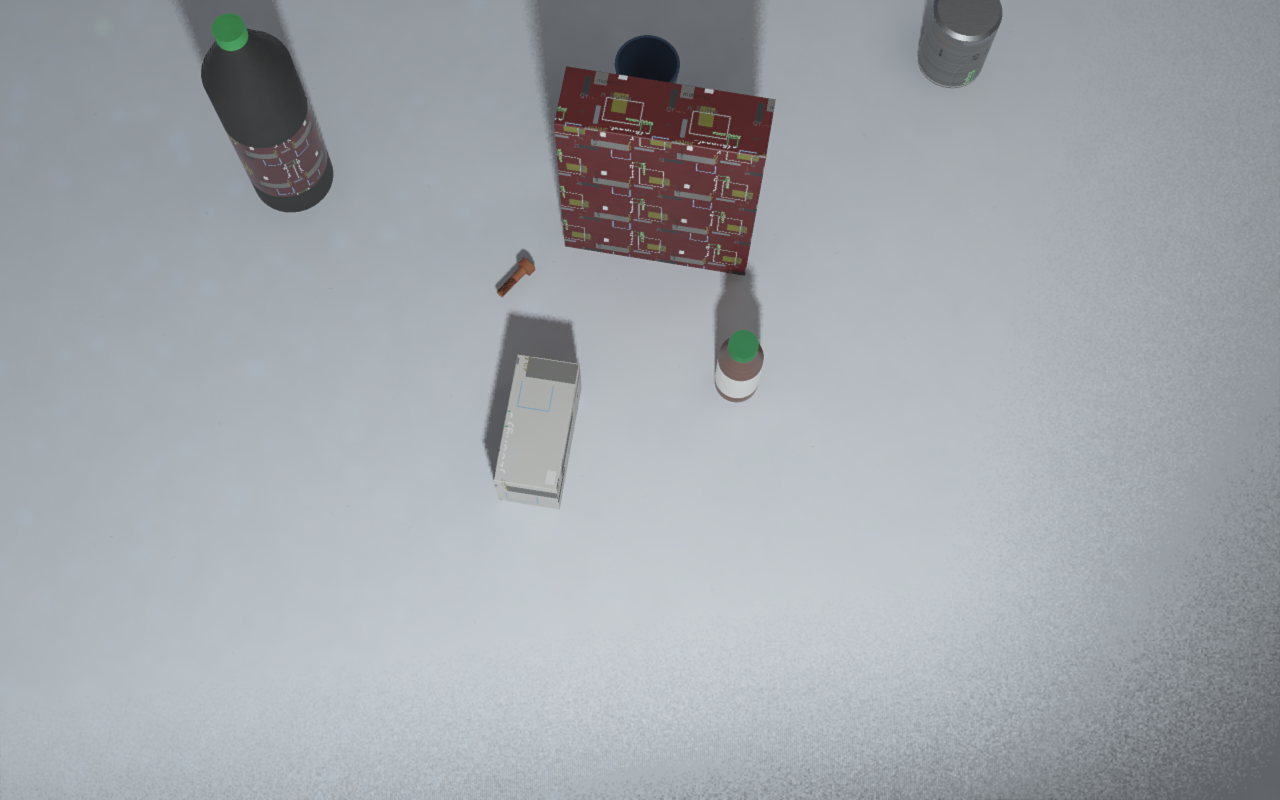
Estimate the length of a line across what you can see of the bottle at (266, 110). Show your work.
True size ≈ 8.6 cm
Edges: (226, 131), (304, 92)
Apparent size = √((304 - 226)² + (131 - 92)²) = 87 px
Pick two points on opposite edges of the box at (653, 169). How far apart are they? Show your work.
True size ≈ 19.6 cm
Edges: (557, 154), (760, 187)
Apparent size = √((760 - 557)² + (187 - 154)²) = 206 px
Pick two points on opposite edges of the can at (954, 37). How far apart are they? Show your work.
True size ≈ 7.2 cm
Edges: (925, 28), (989, 49)
Apparent size = √((989 - 925)² + (49 - 28)²) = 67 px
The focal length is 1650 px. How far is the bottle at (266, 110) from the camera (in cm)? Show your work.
Distance from the camera = focal length × true size / apparent size = 1650 × 8.6 / 87 = 163.1 cm
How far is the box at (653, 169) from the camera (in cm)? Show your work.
Distance from the camera = focal length × true size / apparent size = 1650 × 19.6 / 206 = 157.0 cm
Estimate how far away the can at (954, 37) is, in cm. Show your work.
Distance from the camera = focal length × true size / apparent size = 1650 × 7.2 / 67 = 177.3 cm
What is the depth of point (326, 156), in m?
1.767
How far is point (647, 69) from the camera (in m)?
1.791
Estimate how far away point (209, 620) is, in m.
1.658
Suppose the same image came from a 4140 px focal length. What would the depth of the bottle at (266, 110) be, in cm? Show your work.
Distance from the camera = focal length × true size / apparent size = 4140 × 8.6 / 87 = 409.2 cm
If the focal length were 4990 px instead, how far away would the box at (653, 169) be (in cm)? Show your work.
Distance from the camera = focal length × true size / apparent size = 4990 × 19.6 / 206 = 474.8 cm
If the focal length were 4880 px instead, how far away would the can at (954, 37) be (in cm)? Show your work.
Distance from the camera = focal length × true size / apparent size = 4880 × 7.2 / 67 = 524.4 cm
